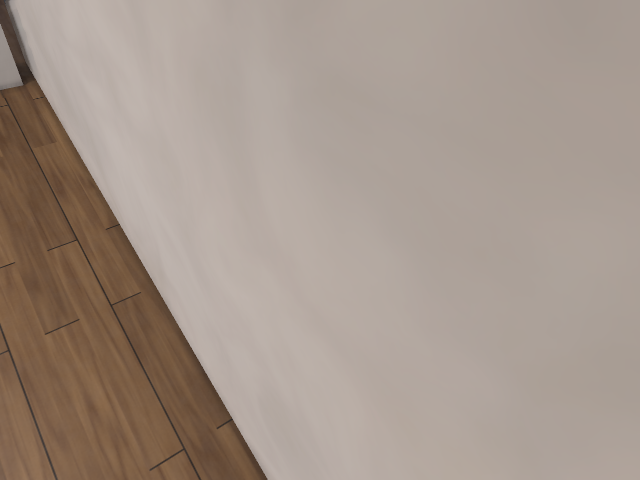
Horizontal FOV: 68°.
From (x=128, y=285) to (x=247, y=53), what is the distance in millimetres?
1551

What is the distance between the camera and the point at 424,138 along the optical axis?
39.8 centimetres

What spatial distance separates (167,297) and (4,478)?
728 mm

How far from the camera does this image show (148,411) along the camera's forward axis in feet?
5.358

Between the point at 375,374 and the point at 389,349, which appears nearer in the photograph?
the point at 389,349

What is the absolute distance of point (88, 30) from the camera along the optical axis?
47.43 inches

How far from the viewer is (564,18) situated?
0.273m

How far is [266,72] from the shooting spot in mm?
567

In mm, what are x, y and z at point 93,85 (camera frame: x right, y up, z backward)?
(-673, 459, -1415)

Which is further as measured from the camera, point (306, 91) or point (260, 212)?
point (260, 212)

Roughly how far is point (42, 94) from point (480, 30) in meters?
2.800

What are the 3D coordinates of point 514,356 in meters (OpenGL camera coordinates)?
(0.168, -0.100, -0.410)

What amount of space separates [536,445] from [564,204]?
0.791 ft

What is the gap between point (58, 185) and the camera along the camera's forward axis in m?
2.176

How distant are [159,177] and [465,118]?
0.979 meters

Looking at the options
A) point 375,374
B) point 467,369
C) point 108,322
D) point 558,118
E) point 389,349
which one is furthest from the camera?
point 108,322

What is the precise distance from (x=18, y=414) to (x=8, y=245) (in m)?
0.726

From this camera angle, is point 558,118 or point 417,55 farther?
point 417,55

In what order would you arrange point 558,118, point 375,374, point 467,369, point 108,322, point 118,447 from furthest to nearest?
point 108,322 > point 118,447 > point 375,374 > point 467,369 > point 558,118

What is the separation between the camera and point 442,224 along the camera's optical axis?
16.55 inches

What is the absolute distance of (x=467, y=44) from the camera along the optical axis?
331 millimetres

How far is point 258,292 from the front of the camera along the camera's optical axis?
35.63 inches

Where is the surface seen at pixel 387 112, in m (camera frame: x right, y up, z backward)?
(0.060, 0.113, -0.423)
